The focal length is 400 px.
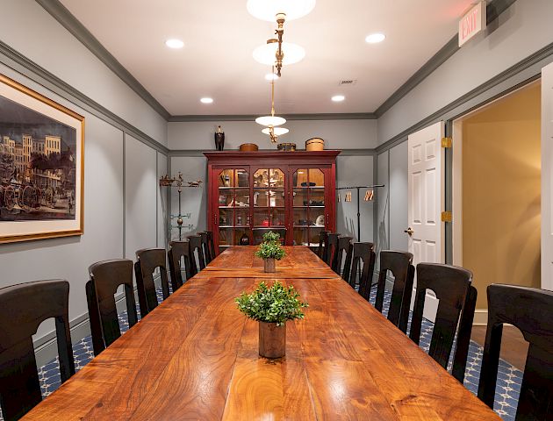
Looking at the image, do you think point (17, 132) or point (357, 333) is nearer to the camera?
point (357, 333)

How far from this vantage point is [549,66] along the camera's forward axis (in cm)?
250

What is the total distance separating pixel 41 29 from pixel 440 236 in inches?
154

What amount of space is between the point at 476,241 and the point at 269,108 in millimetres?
3532

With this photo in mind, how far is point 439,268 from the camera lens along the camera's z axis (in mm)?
1545

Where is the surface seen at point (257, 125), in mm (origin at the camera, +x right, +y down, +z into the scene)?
(-311, -1395, 6574)

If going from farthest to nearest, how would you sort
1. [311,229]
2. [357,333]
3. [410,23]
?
1. [311,229]
2. [410,23]
3. [357,333]

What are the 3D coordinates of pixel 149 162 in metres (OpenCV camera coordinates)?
(-1.81, -0.68, 5.68)

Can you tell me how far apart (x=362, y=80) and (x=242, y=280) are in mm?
3453

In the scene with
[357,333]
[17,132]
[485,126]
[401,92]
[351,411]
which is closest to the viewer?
[351,411]

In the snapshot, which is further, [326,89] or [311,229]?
[311,229]

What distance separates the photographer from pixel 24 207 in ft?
9.07

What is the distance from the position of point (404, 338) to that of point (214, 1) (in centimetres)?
285

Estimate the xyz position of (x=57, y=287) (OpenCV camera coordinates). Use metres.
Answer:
(-0.68, 0.24, 1.25)

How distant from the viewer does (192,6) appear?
3.15 m

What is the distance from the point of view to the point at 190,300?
181cm

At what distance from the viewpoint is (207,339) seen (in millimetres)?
1244

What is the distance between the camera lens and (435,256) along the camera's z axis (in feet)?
13.5

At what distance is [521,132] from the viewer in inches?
163

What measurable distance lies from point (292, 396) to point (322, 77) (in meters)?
4.44

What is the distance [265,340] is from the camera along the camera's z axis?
1082mm

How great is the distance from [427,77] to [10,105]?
3.96 m

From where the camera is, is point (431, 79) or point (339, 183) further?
point (339, 183)
